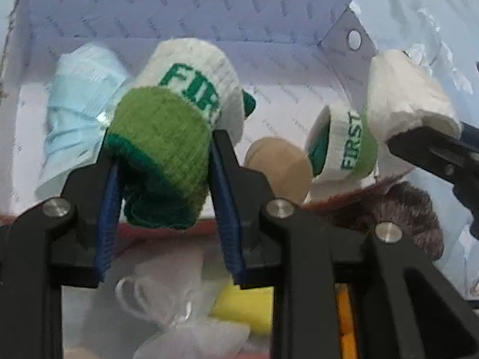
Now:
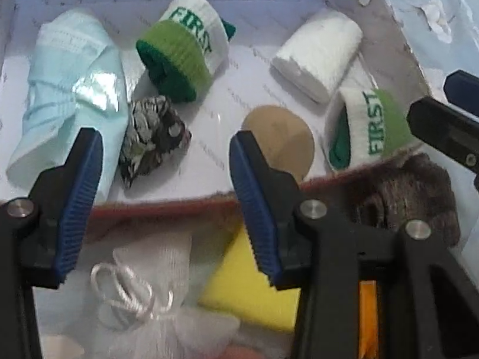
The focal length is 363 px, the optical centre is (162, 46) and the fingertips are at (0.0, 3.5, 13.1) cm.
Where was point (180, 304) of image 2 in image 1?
[196, 314]
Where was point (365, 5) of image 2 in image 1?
[355, 49]
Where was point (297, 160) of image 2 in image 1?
[297, 183]
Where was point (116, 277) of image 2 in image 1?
[138, 290]
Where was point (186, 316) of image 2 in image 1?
[202, 325]
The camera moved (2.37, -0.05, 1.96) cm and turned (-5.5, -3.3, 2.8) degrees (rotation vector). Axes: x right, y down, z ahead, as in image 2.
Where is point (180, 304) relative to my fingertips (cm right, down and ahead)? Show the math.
Match in image 1: (196, 314)
Lens distortion: too large to triangulate
Depth ≈ 13.4 cm
Right of the camera ≈ 0.8 cm
Down from the camera ≈ 11.6 cm
From the fingertips = (right, down, depth) − fingertips = (0.8, 11.6, 13.4) − (0.0, 3.5, 13.1) = (0.8, 8.1, 0.3) cm
Is that point where the fingertips would close? no
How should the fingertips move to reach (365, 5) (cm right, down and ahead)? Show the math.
Match in image 1: (355, 49)
Lens distortion: too large to triangulate
Depth ≈ 26.2 cm
Right of the camera ≈ 16.5 cm
Down from the camera ≈ -3.3 cm
From the fingertips = (right, down, depth) − fingertips = (16.5, -3.3, 26.2) − (0.0, 3.5, 13.1) = (16.5, -6.8, 13.1) cm
Is that point where the fingertips would close? no
